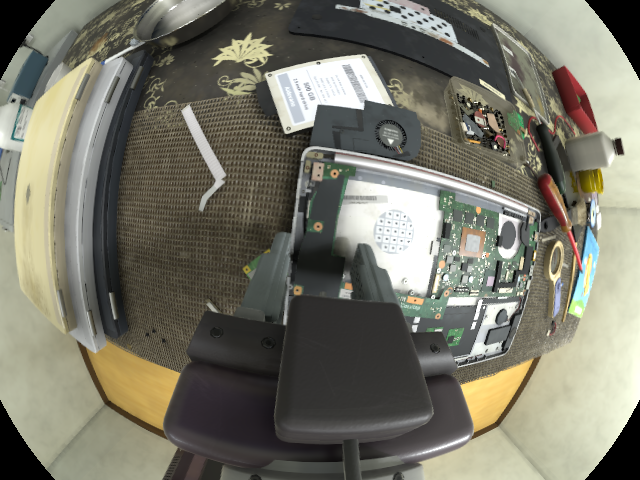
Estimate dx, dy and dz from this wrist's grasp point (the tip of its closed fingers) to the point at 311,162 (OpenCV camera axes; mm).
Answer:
(-8, -71, 2)

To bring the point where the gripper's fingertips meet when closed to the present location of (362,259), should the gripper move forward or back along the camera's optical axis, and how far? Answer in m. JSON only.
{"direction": "back", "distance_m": 0.023}

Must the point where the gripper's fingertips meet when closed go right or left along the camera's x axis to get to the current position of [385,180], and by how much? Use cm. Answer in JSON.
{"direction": "right", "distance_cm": 5.2}

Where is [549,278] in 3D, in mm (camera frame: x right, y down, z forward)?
(354, 59, 192)

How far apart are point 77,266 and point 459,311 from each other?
1.311 feet

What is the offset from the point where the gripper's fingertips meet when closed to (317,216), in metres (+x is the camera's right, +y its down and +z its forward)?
(-0.003, -0.028, 0.000)

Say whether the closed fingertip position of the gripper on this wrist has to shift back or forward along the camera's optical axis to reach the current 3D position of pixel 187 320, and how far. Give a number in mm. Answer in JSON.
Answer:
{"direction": "forward", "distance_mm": 20}

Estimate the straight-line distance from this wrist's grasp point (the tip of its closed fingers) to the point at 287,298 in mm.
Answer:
45

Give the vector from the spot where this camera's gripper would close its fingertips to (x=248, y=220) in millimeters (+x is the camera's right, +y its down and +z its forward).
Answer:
(-61, -27, 15)

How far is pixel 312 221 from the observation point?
0.520ft

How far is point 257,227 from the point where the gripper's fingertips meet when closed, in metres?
0.06

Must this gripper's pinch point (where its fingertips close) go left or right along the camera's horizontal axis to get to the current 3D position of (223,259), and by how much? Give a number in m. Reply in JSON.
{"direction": "left", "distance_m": 0.086}

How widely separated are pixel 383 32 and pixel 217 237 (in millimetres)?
281

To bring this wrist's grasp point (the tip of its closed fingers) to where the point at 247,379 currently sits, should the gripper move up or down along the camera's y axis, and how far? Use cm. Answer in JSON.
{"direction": "down", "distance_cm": 2.9}

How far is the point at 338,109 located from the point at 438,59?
0.16m

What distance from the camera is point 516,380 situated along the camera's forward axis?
1.20 meters

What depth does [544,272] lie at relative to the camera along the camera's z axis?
0.650 feet

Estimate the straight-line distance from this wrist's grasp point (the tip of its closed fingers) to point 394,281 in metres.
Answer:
0.07

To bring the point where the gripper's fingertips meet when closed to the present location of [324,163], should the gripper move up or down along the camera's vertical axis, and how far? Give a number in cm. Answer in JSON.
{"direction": "up", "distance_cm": 6.8}

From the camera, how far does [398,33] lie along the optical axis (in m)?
0.15
